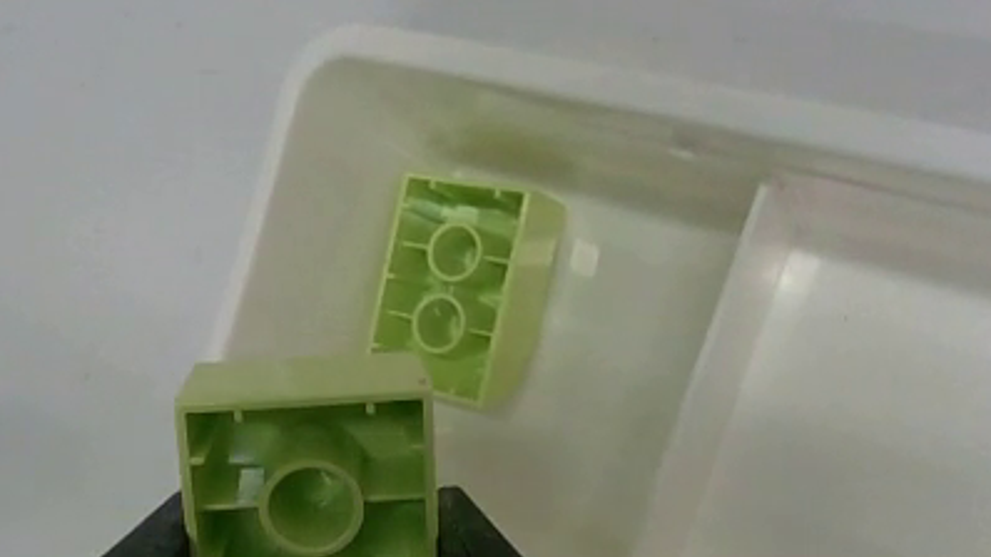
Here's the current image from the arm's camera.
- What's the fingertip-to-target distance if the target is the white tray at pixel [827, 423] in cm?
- 10.8cm
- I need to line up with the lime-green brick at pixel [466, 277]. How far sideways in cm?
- Right by 2.9cm
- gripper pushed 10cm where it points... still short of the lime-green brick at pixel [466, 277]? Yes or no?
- No
